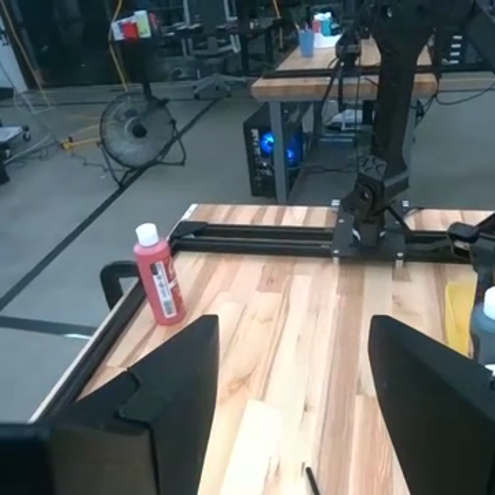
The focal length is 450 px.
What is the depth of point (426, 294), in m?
0.696
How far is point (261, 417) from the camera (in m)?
0.540
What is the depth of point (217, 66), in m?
4.870
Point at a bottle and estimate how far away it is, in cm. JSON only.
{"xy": [151, 248], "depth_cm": 62.6}
